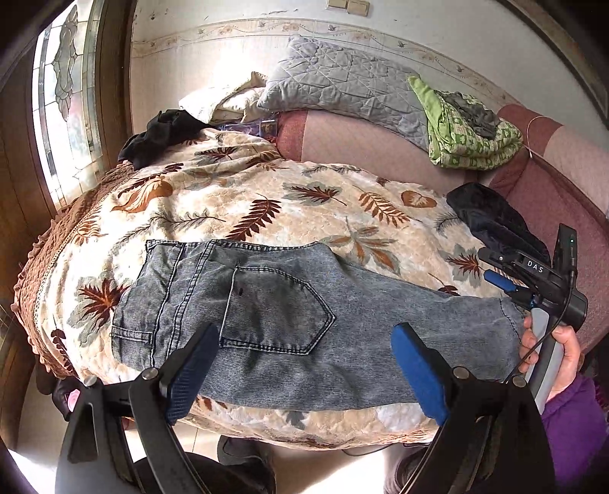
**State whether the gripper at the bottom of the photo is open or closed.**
Open

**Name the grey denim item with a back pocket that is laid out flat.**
A pair of jeans

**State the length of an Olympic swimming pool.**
50 metres

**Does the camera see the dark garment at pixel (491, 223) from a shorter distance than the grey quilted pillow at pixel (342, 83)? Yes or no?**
yes

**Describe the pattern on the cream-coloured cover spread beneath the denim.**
It is printed with autumn leaves and pumpkins in brown, red, orange and grey.

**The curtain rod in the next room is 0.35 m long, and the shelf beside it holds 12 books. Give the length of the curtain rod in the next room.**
0.35 m

